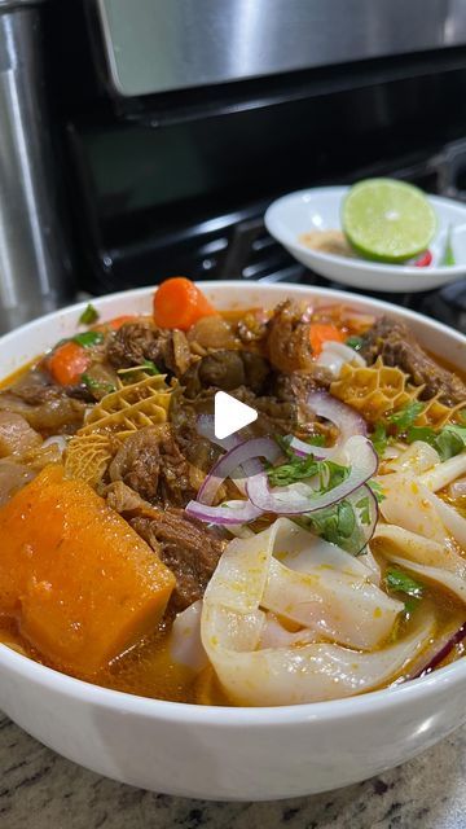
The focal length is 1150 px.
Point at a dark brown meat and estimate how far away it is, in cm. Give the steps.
Position in the image: (181, 551)
Edges: (155, 509), (203, 592)
Apparent span = sqrt((203 - 155)^2 + (592 - 509)^2) = 96 px
True span ≈ 3.4 cm
Depth = focal length * true span / apparent span = 1150 * 3.4 / 96 = 40.7 cm
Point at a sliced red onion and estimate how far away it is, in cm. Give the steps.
Position in the image: (313, 498)
Edges: (255, 505), (377, 460)
Apparent span = sqrt((377 - 255)^2 + (505 - 460)^2) = 130 px
True span ≈ 4.6 cm
Depth = focal length * true span / apparent span = 1150 * 4.6 / 130 = 40.7 cm
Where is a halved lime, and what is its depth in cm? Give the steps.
Position in the image: (387, 219)
Edges: (342, 206), (434, 233)
Apparent span = sqrt((434 - 342)^2 + (233 - 206)^2) = 96 px
True span ≈ 5.7 cm
Depth = focal length * true span / apparent span = 1150 * 5.7 / 96 = 68.3 cm
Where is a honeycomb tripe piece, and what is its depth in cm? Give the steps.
Position in the image: (131, 408)
Edges: (78, 433), (172, 389)
Apparent span = sqrt((172 - 78)^2 + (433 - 389)^2) = 104 px
True span ≈ 4.3 cm
Depth = focal length * true span / apparent span = 1150 * 4.3 / 104 = 47.5 cm
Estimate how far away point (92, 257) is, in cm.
64.0
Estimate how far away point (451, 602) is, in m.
0.400
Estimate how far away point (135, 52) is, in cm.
54.5
